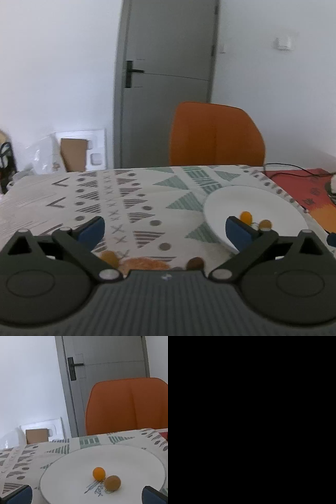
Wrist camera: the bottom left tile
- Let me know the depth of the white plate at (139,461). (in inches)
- about 12 inches
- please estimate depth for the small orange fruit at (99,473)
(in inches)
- about 11 inches
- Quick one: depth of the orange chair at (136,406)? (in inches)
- about 31 inches
